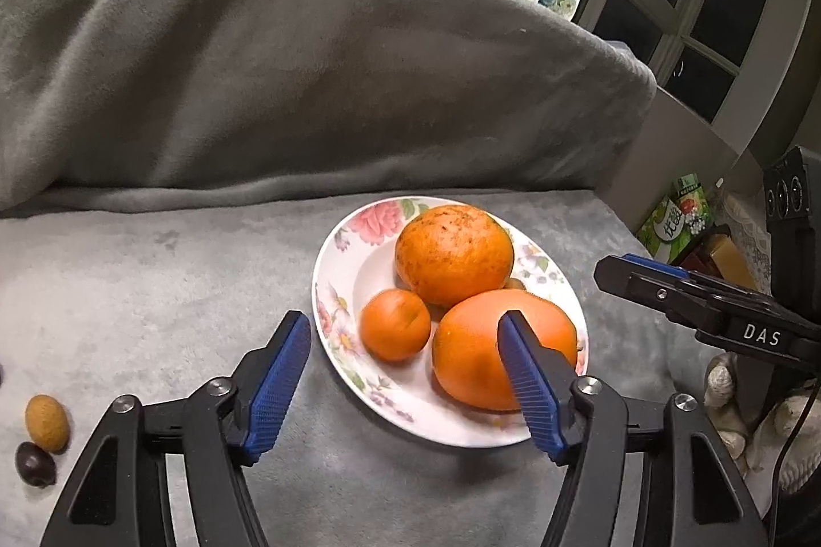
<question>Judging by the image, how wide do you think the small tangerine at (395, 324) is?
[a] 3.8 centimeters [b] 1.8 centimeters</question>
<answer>a</answer>
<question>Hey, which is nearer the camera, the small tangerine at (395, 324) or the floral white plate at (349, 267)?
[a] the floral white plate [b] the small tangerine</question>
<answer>b</answer>
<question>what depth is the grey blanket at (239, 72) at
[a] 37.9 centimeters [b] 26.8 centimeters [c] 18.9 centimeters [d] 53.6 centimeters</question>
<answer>c</answer>
